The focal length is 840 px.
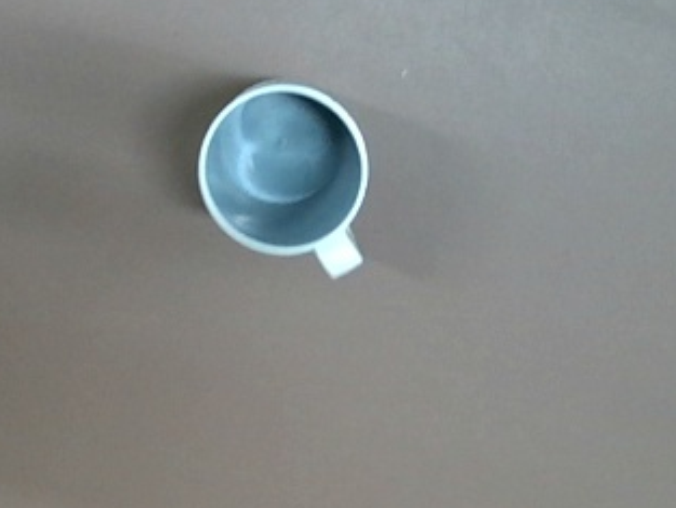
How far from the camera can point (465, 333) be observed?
0.542m

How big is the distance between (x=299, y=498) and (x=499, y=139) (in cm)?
26.8

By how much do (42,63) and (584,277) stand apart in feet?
1.156

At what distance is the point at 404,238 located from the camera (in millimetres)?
523

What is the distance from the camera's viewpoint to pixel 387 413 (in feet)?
1.820

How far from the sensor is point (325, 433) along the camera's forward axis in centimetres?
55.6

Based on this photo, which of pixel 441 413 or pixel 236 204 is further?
pixel 441 413

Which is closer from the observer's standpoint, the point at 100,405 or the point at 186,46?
the point at 186,46

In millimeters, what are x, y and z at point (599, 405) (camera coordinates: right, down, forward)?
(163, 96, 560)

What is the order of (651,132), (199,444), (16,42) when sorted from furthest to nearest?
(199,444), (651,132), (16,42)

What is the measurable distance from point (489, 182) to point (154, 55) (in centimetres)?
21.2

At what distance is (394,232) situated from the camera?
20.51 inches

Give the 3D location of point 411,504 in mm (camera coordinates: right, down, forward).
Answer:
(47, 168, 574)

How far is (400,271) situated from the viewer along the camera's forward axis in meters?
0.528

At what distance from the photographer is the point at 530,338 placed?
21.45 inches

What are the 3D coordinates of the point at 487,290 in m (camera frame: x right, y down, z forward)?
(0.090, 0.022, 0.535)

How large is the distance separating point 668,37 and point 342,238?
0.701ft

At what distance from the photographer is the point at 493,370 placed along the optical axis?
55.0cm

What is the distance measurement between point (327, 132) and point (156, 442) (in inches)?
9.27

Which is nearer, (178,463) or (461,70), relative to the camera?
(461,70)

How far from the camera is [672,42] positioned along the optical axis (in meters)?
0.499

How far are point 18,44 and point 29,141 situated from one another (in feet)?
0.192

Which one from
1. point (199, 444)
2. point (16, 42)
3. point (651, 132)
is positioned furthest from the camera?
point (199, 444)
